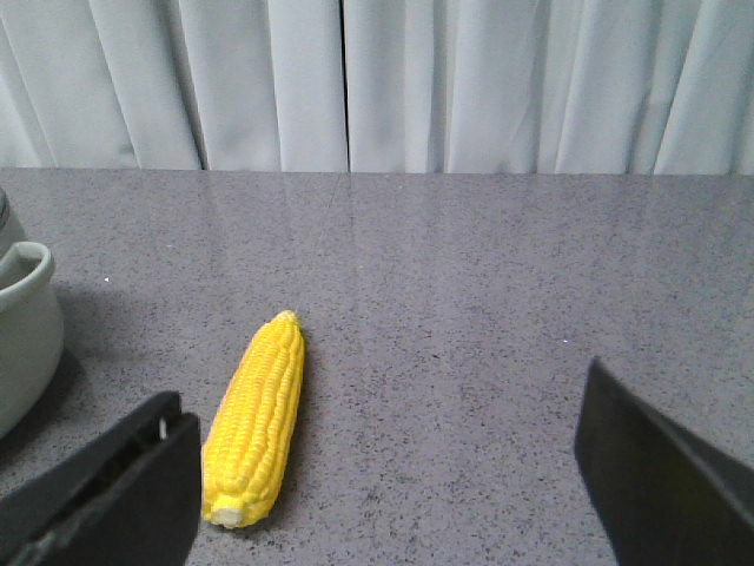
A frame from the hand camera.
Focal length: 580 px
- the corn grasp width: 4.7 centimeters
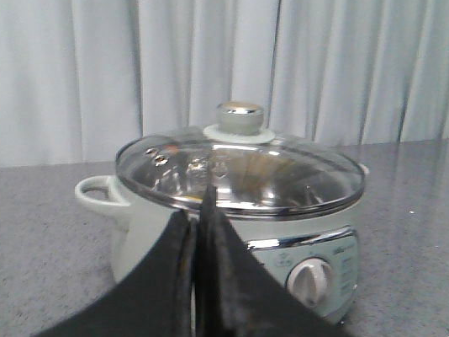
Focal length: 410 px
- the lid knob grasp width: 4.4 centimeters
